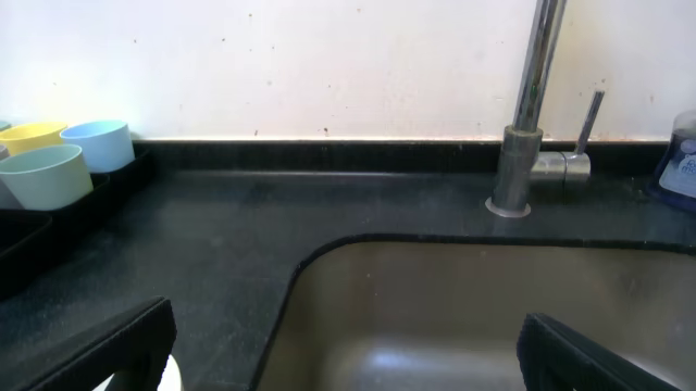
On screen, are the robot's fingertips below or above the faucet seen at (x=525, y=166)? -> Below.
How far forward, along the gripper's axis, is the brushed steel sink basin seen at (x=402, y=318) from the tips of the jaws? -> 21.3 centimeters.
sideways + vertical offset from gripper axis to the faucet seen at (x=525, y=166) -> Right: 17.9 centimeters, down: 6.8 centimeters.
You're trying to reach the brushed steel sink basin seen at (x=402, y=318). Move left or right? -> Right.
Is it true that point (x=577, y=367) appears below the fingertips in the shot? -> Yes.
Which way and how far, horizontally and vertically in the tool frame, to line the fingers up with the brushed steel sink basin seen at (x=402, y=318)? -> Right: 5.8 centimeters, down: 22.5 centimeters.
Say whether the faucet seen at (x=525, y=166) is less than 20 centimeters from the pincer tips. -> No.
